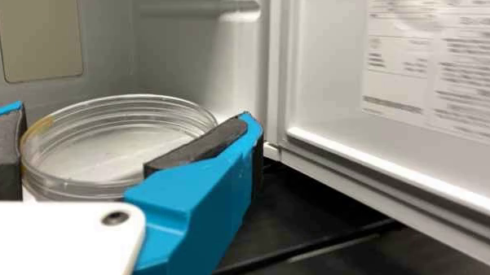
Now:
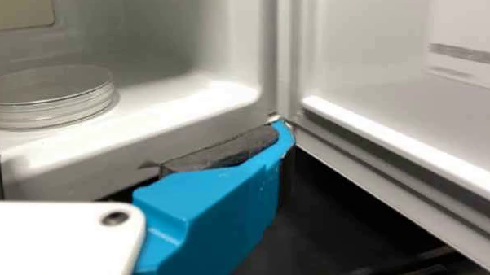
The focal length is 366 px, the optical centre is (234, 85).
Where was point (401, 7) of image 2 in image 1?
[347, 75]
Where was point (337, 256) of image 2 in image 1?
[315, 229]
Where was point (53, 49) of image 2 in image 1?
[81, 93]
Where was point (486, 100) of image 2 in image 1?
[391, 126]
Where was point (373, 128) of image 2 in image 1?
[334, 145]
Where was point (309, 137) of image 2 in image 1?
[292, 155]
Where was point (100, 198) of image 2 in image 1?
hidden
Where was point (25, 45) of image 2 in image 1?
[61, 91]
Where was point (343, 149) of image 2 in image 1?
[316, 161]
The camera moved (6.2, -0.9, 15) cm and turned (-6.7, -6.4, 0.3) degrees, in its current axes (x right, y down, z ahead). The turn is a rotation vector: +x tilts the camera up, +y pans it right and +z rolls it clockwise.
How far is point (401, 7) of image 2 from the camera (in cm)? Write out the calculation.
Same point in image 1: (347, 75)
Lens distortion: small
Without the rotation = (347, 75) rotated by (6.7, 6.4, -0.3) degrees = (395, 30)
Parallax in y = 30 - 7 = 23 px
Pixels from centre = 30 - 85 = -55 px
Depth = (focal length * move down - pixels from centre * move ahead) / parallax = (366 * (-0.9) - (-55) * 15) / 23 = (-329.4 - (-825)) / 23 = 495.6 / 23 = 21.5 cm
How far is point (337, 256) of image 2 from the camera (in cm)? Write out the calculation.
Same point in image 1: (315, 229)
Lens distortion: small
Without the rotation = (315, 229) rotated by (6.7, 6.4, -0.3) degrees = (356, 185)
Parallax in y = 185 - 256 = -71 px
Pixels from centre = 185 - 85 = 100 px
Depth = (focal length * move down - pixels from centre * move ahead) / parallax = (366 * (-0.9) - 100 * 15) / (-71) = (-329.4 - 1500) / (-71) = -1829.4 / (-71) = 25.8 cm
